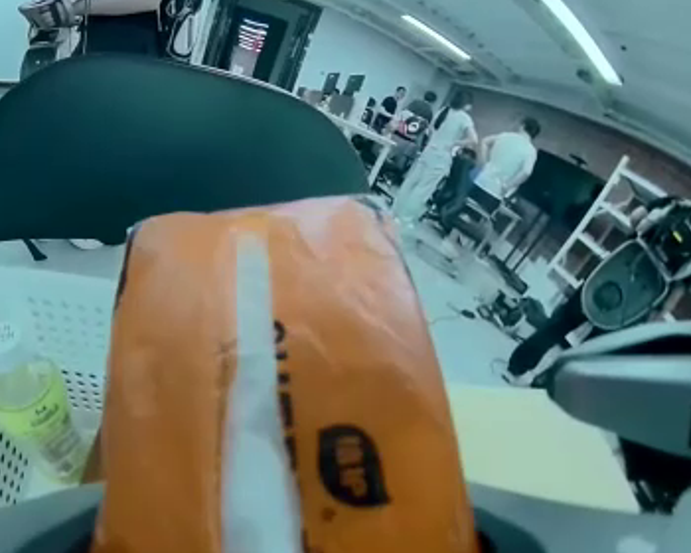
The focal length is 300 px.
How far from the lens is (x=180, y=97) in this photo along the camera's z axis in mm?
231

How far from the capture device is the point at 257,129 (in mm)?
270

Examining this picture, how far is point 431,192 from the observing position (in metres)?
3.33

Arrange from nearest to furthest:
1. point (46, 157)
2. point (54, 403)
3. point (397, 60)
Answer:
point (54, 403) → point (46, 157) → point (397, 60)

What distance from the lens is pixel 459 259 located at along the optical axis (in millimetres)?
3382

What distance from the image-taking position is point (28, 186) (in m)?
0.17

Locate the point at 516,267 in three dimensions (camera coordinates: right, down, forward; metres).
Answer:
(2.332, -0.169, 3.991)

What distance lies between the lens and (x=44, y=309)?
0.17 meters

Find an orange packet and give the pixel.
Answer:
(269, 471)

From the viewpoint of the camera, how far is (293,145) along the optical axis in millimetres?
289

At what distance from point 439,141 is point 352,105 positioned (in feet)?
3.16

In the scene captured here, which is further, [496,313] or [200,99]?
[496,313]

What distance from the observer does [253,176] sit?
0.28 metres

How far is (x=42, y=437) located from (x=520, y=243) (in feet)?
15.49

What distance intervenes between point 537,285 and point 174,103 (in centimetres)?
426.9

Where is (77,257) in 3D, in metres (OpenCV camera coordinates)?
(-1.086, -0.122, 0.931)

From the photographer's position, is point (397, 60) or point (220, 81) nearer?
point (220, 81)

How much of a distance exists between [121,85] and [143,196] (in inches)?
4.17
